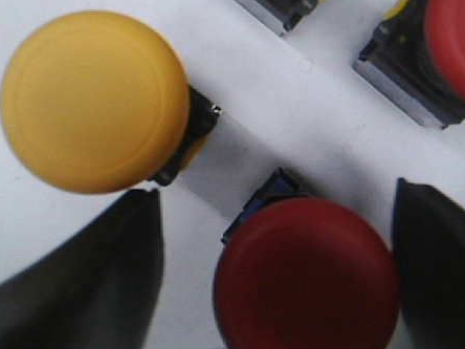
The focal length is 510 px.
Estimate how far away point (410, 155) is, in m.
0.183
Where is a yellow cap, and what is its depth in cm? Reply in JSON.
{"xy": [93, 95], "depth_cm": 10.6}
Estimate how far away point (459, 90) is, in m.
0.112
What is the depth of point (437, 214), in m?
0.101
